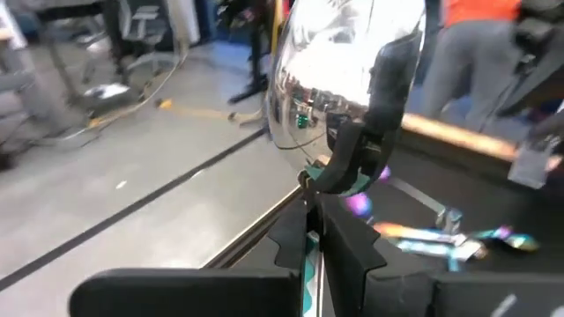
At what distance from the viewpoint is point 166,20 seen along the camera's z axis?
3749 mm

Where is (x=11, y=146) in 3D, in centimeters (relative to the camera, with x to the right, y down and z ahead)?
(-214.1, -11.4, 221.7)

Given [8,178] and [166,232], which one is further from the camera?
[8,178]

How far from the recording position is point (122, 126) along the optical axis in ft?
8.323

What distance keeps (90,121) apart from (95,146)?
48.8 cm

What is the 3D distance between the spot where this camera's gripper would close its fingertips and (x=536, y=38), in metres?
0.310

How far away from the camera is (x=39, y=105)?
2358mm

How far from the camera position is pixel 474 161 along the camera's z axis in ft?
1.924

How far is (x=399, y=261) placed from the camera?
6.1cm

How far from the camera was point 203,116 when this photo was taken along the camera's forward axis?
104.77 inches

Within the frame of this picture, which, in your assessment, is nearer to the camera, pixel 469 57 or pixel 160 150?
pixel 469 57

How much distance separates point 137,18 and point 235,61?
127.7 centimetres

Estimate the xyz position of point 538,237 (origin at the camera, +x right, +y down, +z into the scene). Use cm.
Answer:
(39.6, 11.9, 44.0)

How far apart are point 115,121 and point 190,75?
1.275m

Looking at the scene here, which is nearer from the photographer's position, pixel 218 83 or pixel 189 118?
pixel 189 118

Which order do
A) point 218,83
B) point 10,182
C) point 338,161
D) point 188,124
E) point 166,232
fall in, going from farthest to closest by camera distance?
1. point 218,83
2. point 188,124
3. point 10,182
4. point 166,232
5. point 338,161

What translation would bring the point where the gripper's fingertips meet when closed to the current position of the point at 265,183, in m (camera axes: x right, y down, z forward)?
(-0.133, 0.128, 1.760)

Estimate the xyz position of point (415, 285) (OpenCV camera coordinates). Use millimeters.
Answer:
(19, 18, 40)

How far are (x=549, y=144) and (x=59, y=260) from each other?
76.62 inches

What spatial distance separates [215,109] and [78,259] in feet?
5.687

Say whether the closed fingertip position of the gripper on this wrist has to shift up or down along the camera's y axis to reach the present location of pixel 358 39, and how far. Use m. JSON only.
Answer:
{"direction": "up", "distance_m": 0.057}

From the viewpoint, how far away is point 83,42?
3.151m

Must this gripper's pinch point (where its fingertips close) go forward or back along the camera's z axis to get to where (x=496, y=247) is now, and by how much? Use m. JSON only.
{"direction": "forward", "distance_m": 0.317}

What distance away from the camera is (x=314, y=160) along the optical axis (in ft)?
0.338

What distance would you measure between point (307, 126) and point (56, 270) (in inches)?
69.11

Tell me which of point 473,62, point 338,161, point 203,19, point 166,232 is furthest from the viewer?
point 203,19

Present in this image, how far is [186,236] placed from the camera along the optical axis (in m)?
1.515
